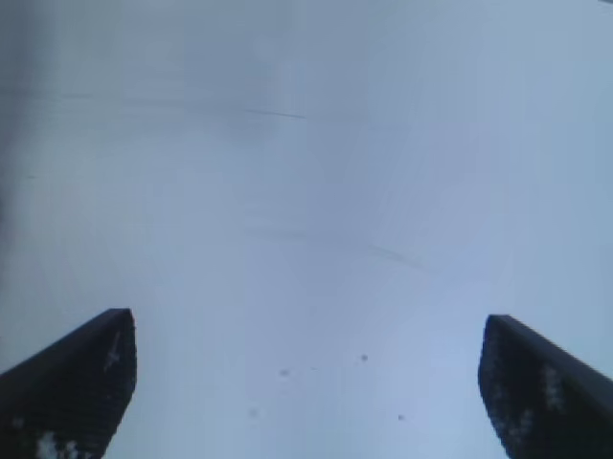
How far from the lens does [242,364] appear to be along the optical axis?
0.279 m

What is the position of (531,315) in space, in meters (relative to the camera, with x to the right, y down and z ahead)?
(0.131, 0.057, 0.293)

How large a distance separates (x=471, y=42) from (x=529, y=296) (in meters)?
0.152

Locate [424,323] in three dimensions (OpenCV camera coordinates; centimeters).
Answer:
(6.7, 6.1, 28.7)

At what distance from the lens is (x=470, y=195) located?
287 mm

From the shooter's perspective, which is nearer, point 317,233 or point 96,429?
point 96,429

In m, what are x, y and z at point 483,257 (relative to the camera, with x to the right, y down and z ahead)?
(0.102, 0.023, 0.289)

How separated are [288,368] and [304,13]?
0.200 meters

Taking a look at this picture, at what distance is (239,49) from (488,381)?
0.219 metres

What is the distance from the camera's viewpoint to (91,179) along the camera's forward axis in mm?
268

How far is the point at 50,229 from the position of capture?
267 millimetres

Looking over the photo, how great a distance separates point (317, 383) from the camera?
0.929 ft

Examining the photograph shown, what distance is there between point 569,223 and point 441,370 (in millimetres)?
116

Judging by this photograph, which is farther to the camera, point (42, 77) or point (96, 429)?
point (42, 77)

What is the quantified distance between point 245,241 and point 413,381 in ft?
0.418

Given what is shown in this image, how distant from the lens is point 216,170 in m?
0.273

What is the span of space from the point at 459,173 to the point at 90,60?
0.699ft

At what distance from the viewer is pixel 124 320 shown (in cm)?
11.3

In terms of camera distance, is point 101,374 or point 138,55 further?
point 138,55

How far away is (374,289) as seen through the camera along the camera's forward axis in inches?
11.17

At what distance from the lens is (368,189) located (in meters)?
0.281
